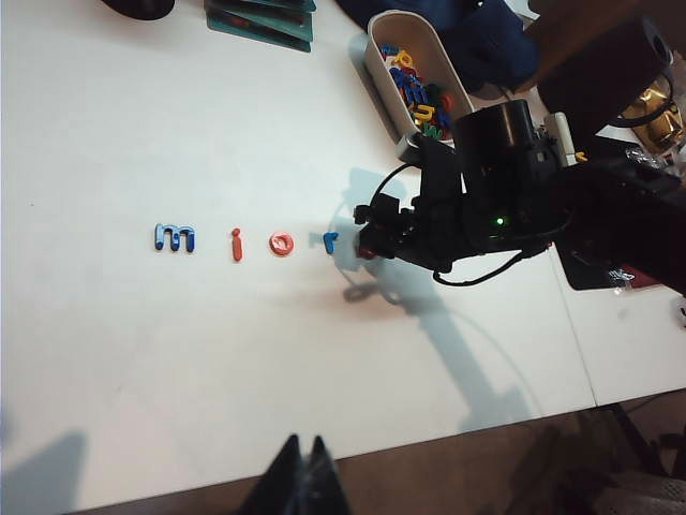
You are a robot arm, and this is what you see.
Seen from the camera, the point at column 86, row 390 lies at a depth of 37.2 centimetres.
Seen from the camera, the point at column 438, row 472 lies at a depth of 135.7 centimetres.
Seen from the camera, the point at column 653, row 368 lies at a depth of 72.9 centimetres.
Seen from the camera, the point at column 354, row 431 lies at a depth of 46.4 centimetres.
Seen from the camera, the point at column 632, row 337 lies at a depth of 73.2 centimetres.
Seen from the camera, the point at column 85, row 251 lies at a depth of 40.7 centimetres.
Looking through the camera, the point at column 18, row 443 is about 34.1 centimetres away.
